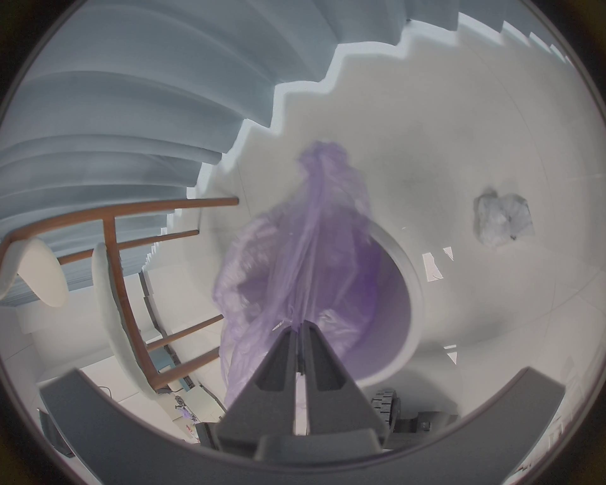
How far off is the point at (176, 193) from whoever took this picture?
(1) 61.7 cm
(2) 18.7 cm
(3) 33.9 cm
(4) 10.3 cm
1
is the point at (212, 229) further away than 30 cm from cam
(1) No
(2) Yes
2
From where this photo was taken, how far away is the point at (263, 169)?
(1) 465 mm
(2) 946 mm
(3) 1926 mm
1
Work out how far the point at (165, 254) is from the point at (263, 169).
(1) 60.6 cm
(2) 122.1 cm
2
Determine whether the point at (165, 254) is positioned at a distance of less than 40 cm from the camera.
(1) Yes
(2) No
2
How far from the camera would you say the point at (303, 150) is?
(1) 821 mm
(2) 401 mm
2
